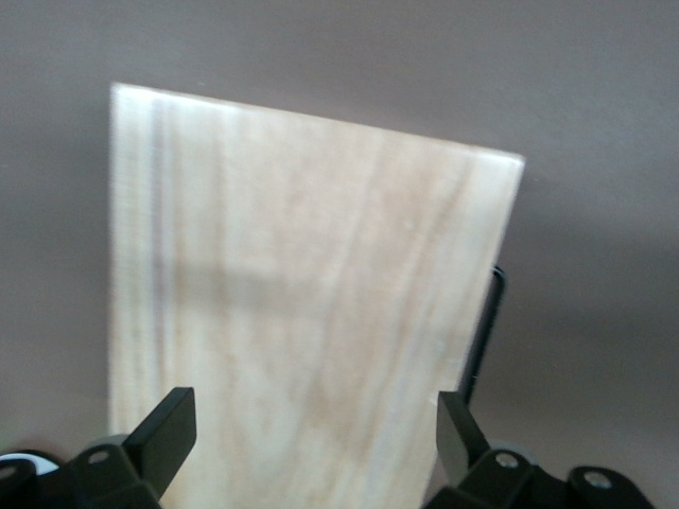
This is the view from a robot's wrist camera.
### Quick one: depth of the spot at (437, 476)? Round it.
46 centimeters.

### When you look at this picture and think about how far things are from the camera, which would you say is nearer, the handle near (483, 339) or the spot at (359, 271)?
The spot at (359, 271).

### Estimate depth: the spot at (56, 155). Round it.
47 centimeters.

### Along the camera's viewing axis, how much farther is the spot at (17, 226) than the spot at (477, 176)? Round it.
25 centimeters.

